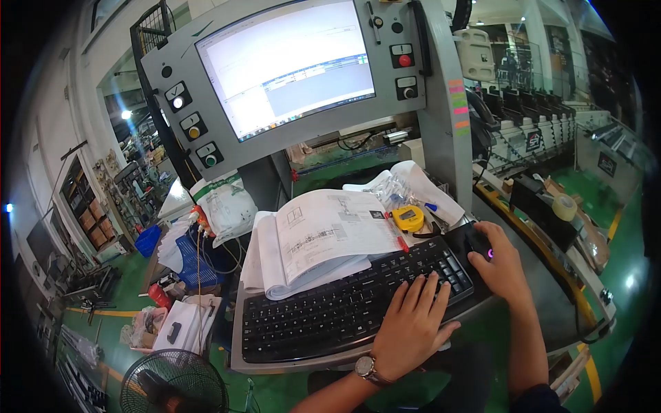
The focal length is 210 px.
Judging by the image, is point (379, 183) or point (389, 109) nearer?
point (389, 109)

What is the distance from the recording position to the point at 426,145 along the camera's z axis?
1.994 feet

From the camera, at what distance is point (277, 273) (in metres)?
0.367

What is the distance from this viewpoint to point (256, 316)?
0.360 m

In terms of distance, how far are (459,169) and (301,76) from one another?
0.438m

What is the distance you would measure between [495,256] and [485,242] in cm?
5.9

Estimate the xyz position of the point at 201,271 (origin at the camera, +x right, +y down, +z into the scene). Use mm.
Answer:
(-673, 315, 873)

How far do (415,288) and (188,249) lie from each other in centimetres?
96.3

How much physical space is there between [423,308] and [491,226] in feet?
0.668

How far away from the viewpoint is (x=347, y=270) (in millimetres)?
393

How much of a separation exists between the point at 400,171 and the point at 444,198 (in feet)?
0.632

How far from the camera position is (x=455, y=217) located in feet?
1.426

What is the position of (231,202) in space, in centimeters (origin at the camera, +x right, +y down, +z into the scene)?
(-38.4, -2.2, 71.8)

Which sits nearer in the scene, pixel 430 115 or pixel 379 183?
pixel 430 115

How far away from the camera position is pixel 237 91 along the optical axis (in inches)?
20.56

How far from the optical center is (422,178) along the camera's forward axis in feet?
1.705

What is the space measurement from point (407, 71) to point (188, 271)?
1249 millimetres

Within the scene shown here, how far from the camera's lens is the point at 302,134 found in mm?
477

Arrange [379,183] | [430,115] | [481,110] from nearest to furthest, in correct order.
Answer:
1. [481,110]
2. [430,115]
3. [379,183]

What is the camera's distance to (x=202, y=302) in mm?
757

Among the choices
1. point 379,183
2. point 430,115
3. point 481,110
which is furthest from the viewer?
point 379,183

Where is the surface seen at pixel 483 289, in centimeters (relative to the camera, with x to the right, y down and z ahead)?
(26.8, 14.7, 29.6)
